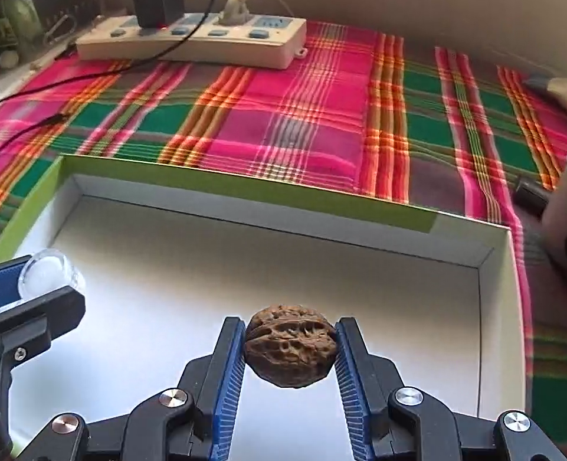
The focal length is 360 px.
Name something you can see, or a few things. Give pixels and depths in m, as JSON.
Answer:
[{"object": "brown walnut", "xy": [292, 346], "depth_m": 0.102}, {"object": "jar", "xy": [50, 272], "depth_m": 0.126}]

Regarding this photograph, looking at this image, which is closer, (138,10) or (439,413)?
(439,413)

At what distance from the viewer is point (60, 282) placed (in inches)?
4.87

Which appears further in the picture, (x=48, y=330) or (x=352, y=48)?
(x=352, y=48)

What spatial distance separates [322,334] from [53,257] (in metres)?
0.112

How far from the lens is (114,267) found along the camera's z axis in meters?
0.172

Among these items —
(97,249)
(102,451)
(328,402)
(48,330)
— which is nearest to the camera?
(102,451)

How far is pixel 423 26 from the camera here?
0.360 metres

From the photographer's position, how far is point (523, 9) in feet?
0.955

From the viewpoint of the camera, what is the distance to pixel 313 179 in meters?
0.210

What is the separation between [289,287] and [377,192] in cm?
8.1

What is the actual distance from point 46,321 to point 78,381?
0.049 m

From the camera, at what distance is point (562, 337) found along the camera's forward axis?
0.146 meters

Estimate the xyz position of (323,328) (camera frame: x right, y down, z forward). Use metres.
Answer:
(0.012, 0.030, 0.108)

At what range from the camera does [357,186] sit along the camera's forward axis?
207 millimetres

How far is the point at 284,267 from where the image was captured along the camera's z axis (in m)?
0.172

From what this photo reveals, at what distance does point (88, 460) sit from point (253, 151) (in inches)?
7.65

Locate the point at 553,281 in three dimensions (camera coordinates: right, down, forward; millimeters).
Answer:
(156, 28, 166)
